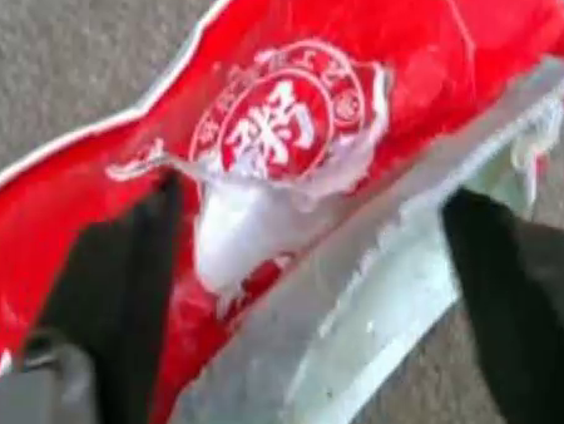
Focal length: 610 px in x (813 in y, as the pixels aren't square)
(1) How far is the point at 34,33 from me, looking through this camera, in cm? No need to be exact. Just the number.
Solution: 17
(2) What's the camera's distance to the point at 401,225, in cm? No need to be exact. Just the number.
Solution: 12
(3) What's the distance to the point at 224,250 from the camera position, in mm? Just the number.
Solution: 132
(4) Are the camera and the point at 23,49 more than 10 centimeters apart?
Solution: yep
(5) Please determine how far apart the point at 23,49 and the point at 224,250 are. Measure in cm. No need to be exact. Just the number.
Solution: 8
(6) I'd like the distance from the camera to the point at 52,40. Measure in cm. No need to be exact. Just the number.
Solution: 17
